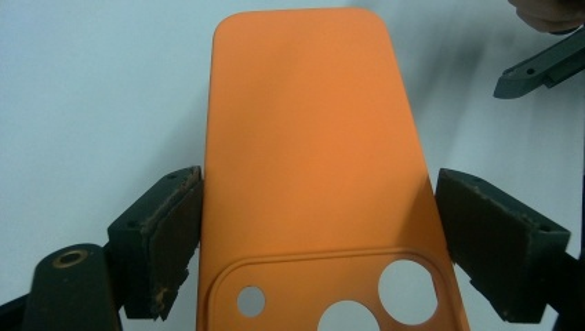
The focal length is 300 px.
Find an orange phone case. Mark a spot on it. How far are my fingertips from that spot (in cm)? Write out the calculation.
Where the fingertips would meet: pixel (318, 185), depth ≈ 11.4 cm
Orange phone case: pixel (319, 208), depth ≈ 8.5 cm
Forward = object depth - fingertip depth = 8.5 - 11.4 = -2.9 cm
Right of the fingertips ≈ -0.2 cm
Down from the fingertips ≈ 0.5 cm
Straight-line distance = sqrt(forward^2 + right^2 + down^2) = sqrt((-2.9)^2 + (-0.2)^2 + 0.5^2) = 2.9 cm
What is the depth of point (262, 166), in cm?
9.0
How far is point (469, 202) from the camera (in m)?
0.07
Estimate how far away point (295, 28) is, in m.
0.12
